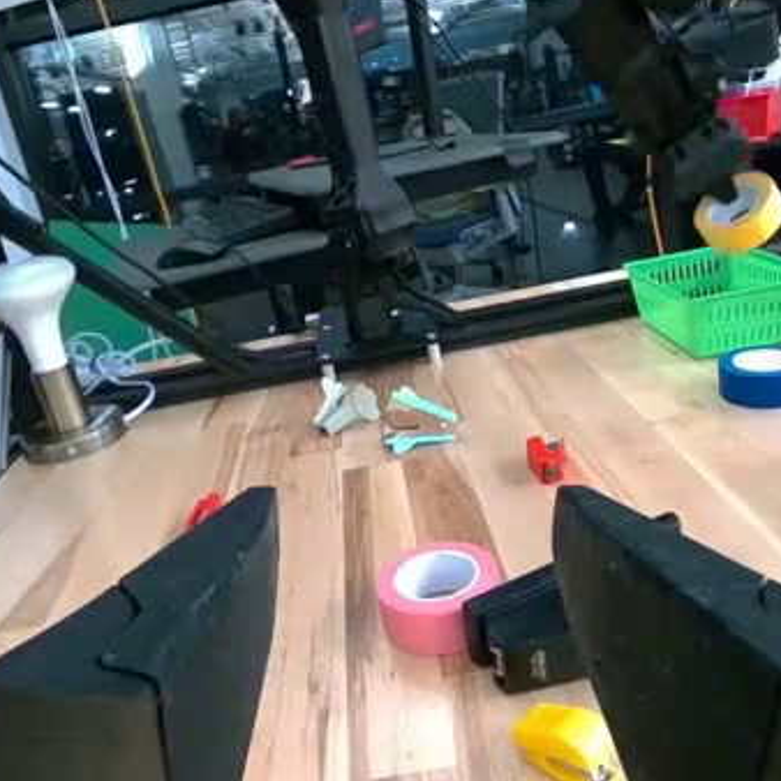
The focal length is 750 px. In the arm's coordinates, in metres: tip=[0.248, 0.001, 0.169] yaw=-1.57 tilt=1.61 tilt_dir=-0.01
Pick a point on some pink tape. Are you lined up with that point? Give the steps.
Pink tape: pixel (447, 571)
Going straight down, the gripper lands: below the picture
Offset right in the picture ≈ 0.003 m
Offset up in the picture ≈ 0.228 m
Picture right, in the arm's axes = (cos(yaw), sin(yaw)) = (cos(-1.57), sin(-1.57)) = (0.001, -1.000)
Picture up, in the arm's axes = (-sin(yaw), cos(yaw)) = (1.000, 0.001)
Move = offset right × picture right + offset up × picture up = 0.003 × (0.001, -1.000) + 0.228 × (1.000, 0.001) = (0.228, -0.003) m
Goal = tip + move = (0.248, 0.001) + (0.228, -0.003) = (0.476, -0.002) m
Length of the move = √(0.228² + (-0.003)²) = 0.228 m
Lined up (within 0.02 m)? 0.228 ≥ 0.02, so no
